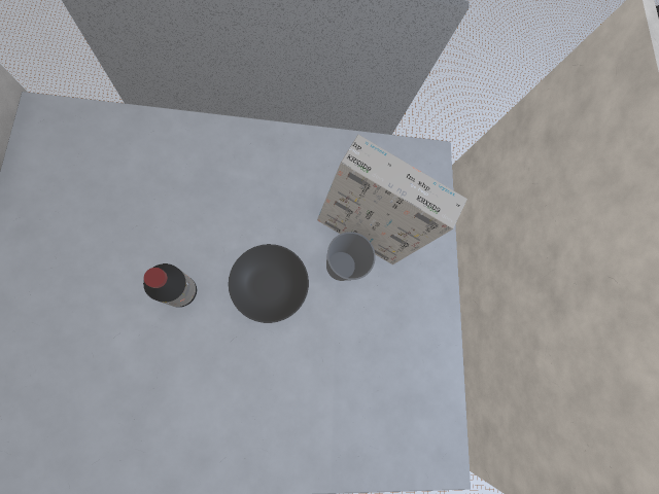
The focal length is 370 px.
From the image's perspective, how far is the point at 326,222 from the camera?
0.778 m

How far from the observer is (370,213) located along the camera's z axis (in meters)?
0.633

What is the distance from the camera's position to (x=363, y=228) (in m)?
0.706

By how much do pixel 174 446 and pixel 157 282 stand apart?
0.317m

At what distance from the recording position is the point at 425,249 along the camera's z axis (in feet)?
2.696

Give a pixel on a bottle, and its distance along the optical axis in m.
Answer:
(169, 285), 0.580 m

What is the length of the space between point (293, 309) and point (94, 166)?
0.501 m

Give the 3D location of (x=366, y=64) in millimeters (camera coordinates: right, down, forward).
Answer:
(106, -530, 1066)

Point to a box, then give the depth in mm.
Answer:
[388,202], 566 mm

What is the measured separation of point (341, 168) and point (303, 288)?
278mm

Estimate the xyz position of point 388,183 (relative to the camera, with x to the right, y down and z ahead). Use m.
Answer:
(0.087, -0.093, 0.539)

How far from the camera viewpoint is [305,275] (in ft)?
2.385

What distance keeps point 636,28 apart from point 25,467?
115.8 cm

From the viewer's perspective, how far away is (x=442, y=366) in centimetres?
76.4

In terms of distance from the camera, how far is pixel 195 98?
1.241 meters

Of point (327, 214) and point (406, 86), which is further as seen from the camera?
point (406, 86)

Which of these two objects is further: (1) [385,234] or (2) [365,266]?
(2) [365,266]

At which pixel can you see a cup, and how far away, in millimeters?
(350, 256), 785 millimeters

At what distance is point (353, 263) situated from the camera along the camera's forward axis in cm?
78.3

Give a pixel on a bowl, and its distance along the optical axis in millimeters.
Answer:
(268, 283), 744 millimeters
